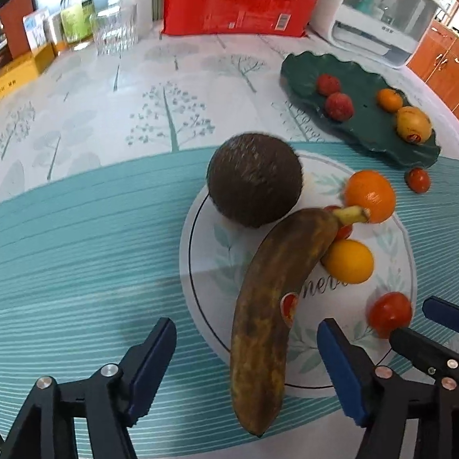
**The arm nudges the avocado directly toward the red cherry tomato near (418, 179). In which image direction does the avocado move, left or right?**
Right.

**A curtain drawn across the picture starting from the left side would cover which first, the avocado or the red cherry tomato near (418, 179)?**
The avocado.

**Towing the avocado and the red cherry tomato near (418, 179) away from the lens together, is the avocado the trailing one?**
Yes.

